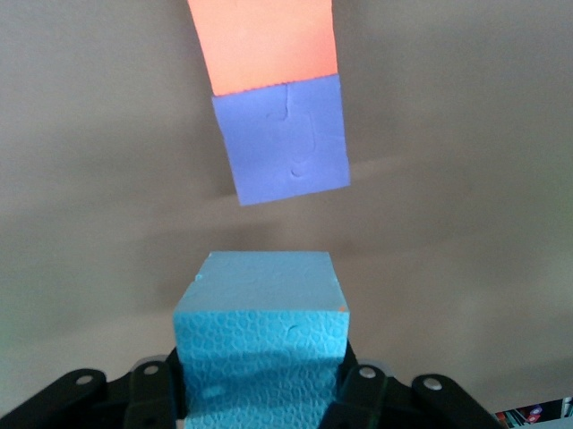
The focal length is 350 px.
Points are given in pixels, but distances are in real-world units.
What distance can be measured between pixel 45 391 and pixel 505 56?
0.28 metres

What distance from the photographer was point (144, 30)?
19.2 cm

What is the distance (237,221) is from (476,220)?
7.60 inches

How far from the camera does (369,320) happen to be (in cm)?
33.0

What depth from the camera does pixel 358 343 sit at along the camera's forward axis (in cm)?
34.5

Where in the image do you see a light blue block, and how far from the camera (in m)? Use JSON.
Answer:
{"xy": [261, 344], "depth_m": 0.116}

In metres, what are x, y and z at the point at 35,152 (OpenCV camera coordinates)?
(-0.163, -0.042, 0.221)

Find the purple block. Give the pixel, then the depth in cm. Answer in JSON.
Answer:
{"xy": [282, 138], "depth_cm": 17.4}

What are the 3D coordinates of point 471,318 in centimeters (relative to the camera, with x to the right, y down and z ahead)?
(18.2, 10.0, 34.4)

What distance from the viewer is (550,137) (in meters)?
0.25

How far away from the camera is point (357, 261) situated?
0.29 metres

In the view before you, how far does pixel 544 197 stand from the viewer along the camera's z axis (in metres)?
0.28

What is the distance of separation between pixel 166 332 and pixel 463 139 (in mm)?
291

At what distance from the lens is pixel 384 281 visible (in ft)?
1.01

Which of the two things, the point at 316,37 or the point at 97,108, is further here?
the point at 97,108

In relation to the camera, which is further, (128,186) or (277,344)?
(128,186)

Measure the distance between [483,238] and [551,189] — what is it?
0.06m

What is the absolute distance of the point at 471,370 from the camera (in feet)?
1.27

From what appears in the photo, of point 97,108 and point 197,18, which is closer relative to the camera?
point 197,18
